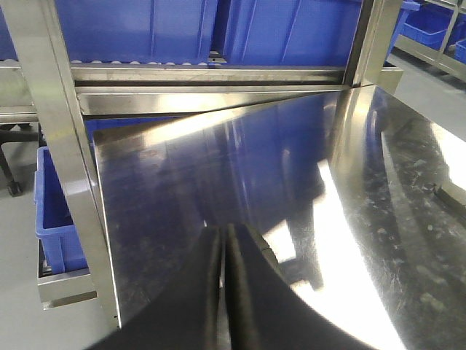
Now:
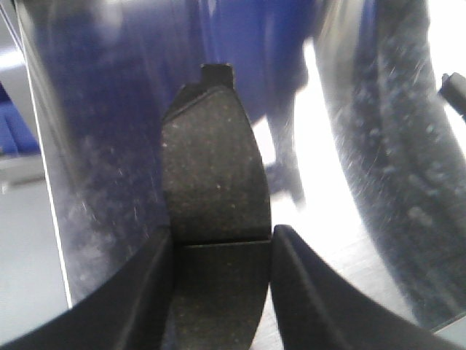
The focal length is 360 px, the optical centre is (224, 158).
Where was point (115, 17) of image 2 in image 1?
[166, 151]
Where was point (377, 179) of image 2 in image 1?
[388, 270]
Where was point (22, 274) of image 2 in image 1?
out of view
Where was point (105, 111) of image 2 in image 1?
[158, 218]
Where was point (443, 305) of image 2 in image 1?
out of view
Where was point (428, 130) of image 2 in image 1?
[428, 229]
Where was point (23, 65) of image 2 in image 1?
[88, 192]
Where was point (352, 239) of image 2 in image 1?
[372, 321]
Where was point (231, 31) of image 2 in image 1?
[255, 157]
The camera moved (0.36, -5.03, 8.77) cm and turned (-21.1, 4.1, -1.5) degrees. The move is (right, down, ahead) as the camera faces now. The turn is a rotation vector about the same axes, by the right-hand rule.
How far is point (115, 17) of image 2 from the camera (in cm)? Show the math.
Same point in image 1: (166, 151)
Lens distortion: small
Corrected for the turn = (166, 151) rotated by (21.1, -4.1, 1.5) degrees = (135, 8)
Disparity in x = 135 - 115 = 20 px
Pixels from centre = 135 - 224 = -89 px
Depth = (focal length × move right - pixels from centre × move ahead) / disparity = (360 × 0.36 - (-89) × 8.77) / 20 = (129.6 - (-780.53)) / 20 = 910.13 / 20 = 45.5 cm
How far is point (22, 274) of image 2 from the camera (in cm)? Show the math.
Same point in image 1: out of view, so can't triangulate
Depth by eye ≈ 99.8 cm
